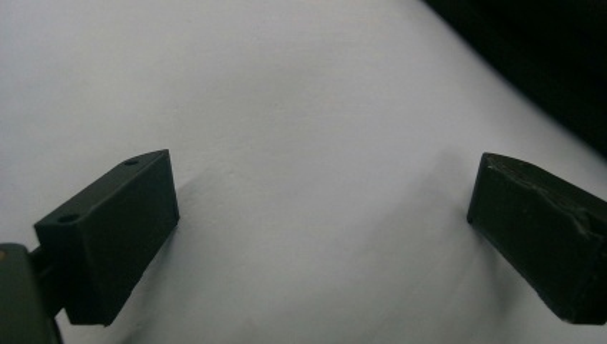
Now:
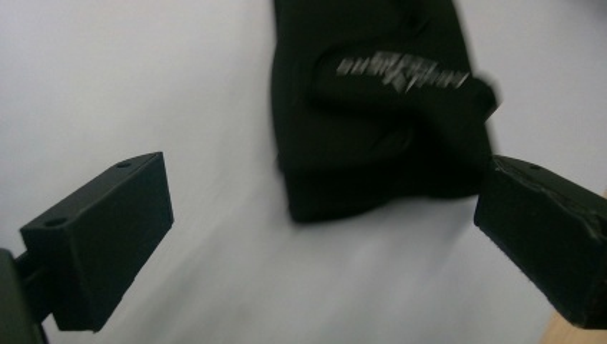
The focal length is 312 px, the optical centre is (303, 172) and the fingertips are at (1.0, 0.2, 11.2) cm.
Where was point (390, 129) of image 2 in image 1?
[511, 59]
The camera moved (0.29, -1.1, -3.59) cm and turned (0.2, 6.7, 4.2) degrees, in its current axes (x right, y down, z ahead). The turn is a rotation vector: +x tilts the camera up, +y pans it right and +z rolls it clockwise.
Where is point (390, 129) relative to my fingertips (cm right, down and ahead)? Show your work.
Same point in image 1: (511, 59)
Lens distortion: small
Without the rotation = (511, 59) rotated by (-0.2, -6.7, -4.2) degrees = (454, 55)
Shift in y = 55 - 129 = -74 px
Pixels from centre = 55 - 172 = -117 px
Depth = (focal length * move down - pixels from centre * move ahead) / shift = (312 * (-1.1) - (-117) * (-3.59)) / (-74) = (-343.2 - 420.03) / (-74) = -763.23 / (-74) = 10.3 cm
Right of the camera = (x - centre x) * depth / focal length = (390 - 303) * 10.3 / 312 = 2.9 cm
Down from the camera = (y - centre y) * depth / focal length = (129 - 172) * 10.3 / 312 = -1.4 cm
From the fingertips = (right, down, depth) - fingertips = (2.9, -1.4, 10.3) - (1.0, 0.2, 11.2) = (1.9, -1.6, -0.9) cm
Between the fingers? maybe
